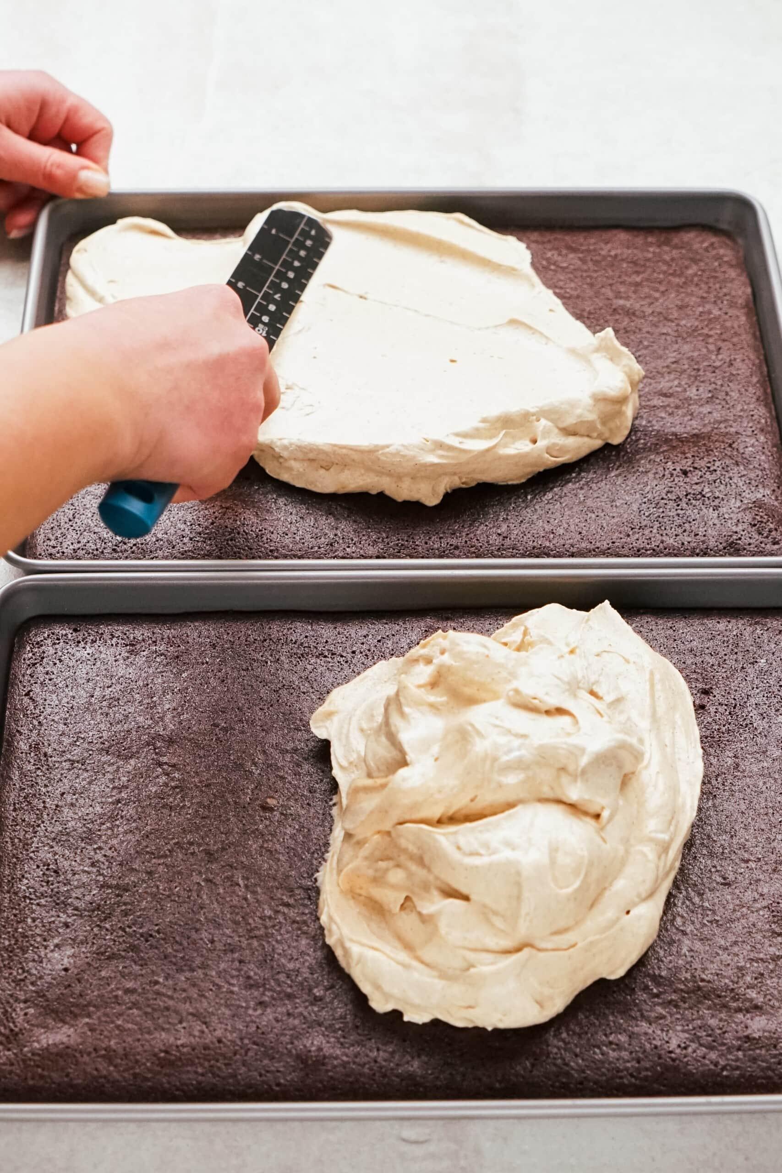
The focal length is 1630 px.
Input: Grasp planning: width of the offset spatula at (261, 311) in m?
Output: 0.036
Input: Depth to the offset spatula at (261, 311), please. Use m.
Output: 0.754
